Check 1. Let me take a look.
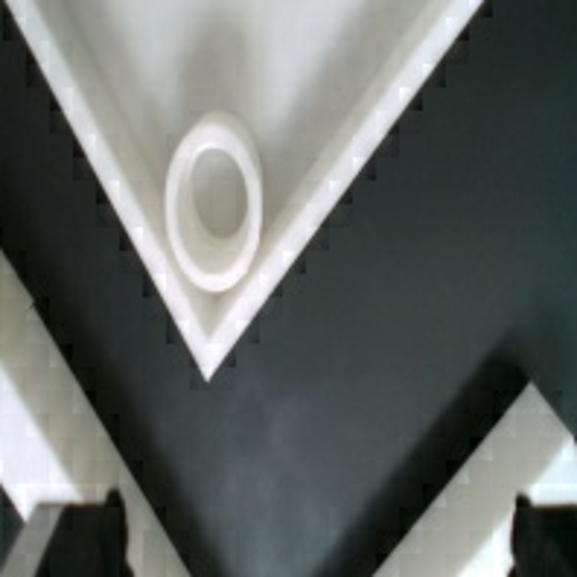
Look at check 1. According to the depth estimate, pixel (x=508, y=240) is 19.1 centimetres from the camera.
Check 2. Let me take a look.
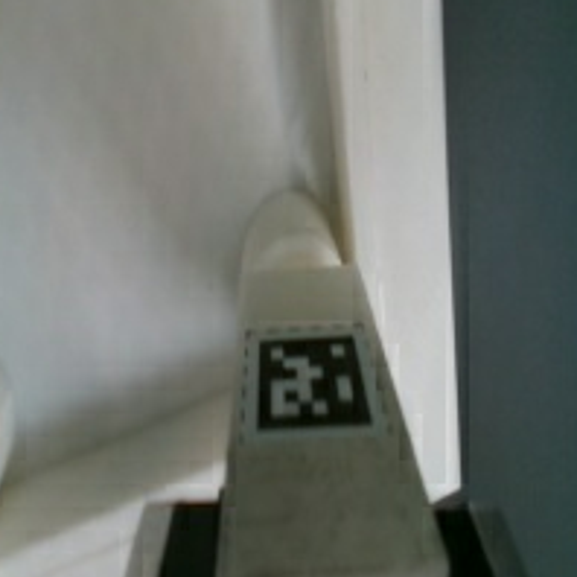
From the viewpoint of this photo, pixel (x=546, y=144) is 16.1 centimetres away.
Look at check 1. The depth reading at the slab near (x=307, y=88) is 17.5 centimetres.
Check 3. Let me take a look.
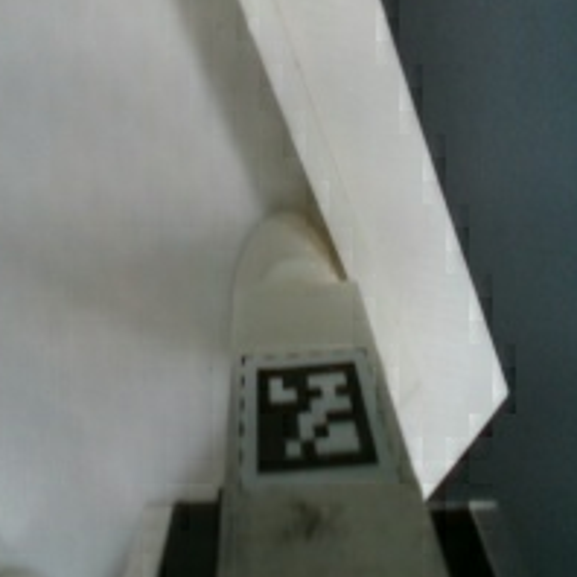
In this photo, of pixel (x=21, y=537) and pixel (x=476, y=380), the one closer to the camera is pixel (x=476, y=380).
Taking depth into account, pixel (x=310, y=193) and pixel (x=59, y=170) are 7.5 centimetres apart.
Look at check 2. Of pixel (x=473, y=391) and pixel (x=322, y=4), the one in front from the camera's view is pixel (x=322, y=4).
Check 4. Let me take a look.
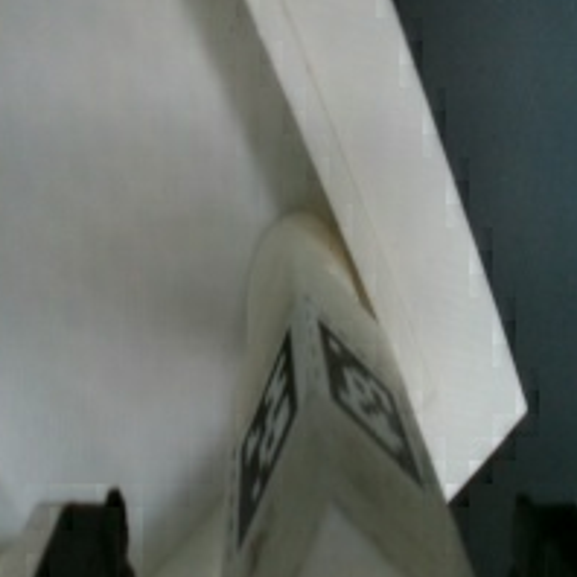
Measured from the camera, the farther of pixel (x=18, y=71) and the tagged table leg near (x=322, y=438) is pixel (x=18, y=71).
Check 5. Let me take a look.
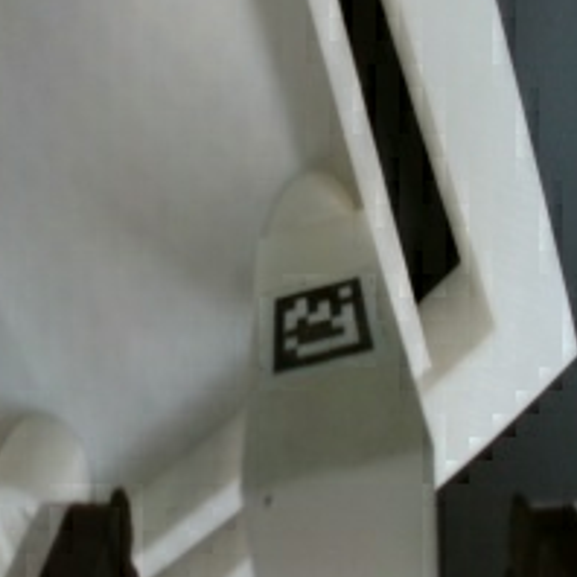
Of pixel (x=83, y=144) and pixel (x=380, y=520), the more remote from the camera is pixel (x=83, y=144).
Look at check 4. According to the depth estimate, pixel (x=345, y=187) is 11.5 centimetres from the camera.
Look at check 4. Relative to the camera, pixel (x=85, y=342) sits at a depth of 14.8 centimetres.
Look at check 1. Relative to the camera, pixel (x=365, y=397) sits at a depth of 19.9 centimetres.
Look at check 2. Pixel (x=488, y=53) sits 15.3 centimetres from the camera.
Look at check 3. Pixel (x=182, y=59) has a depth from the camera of 13.3 centimetres.
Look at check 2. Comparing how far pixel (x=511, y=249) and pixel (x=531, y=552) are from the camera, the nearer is pixel (x=511, y=249).
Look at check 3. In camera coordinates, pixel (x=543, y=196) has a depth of 15.8 centimetres.
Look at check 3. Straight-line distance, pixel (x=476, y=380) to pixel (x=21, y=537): 15.1 centimetres.
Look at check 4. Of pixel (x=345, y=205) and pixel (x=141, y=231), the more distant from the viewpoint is pixel (x=141, y=231).
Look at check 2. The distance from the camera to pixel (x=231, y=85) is 14.6 centimetres.
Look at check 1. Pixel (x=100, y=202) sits 18.1 centimetres from the camera.
